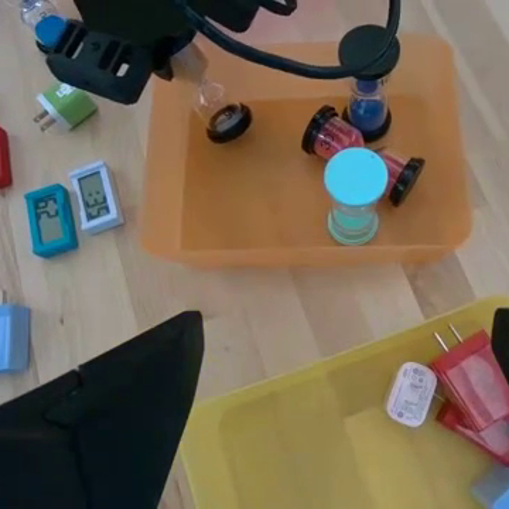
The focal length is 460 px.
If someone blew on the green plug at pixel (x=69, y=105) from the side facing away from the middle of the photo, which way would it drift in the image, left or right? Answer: Right.
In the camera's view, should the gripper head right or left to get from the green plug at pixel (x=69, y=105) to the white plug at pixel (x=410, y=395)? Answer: Right.
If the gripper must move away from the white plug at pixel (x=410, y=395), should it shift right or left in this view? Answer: Left.
